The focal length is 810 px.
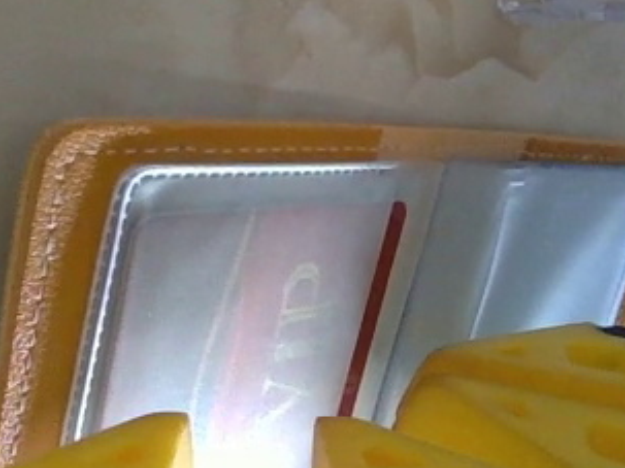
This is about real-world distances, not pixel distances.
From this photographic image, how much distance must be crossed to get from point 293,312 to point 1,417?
45mm

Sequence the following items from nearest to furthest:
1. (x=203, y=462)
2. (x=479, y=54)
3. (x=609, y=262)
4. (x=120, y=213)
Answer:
(x=120, y=213)
(x=203, y=462)
(x=479, y=54)
(x=609, y=262)

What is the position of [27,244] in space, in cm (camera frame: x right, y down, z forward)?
(-3.2, 0.1, 8.9)

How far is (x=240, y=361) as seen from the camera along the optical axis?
0.119 metres

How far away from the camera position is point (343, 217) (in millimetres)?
123

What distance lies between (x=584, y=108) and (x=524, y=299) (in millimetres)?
43

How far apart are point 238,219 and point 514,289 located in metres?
0.072

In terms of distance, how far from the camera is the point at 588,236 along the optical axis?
6.78 inches

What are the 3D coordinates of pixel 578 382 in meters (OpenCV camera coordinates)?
(0.040, 0.022, 0.127)

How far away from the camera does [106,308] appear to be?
0.099 metres

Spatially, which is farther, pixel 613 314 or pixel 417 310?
pixel 613 314

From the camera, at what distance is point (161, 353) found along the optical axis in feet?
0.354

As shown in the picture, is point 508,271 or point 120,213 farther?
point 508,271

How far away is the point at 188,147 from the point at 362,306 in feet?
0.156

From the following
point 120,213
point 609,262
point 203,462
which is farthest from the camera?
point 609,262

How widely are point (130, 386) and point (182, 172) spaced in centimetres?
2.9

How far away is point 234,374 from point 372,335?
0.030 m

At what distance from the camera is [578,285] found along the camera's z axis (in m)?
0.177

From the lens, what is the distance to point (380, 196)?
0.128 m

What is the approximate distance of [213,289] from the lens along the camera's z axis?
110 millimetres

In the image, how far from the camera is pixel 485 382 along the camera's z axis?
12.3cm

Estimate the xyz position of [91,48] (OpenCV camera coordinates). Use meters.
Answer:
(-0.026, -0.022, 0.093)

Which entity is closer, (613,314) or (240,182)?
(240,182)
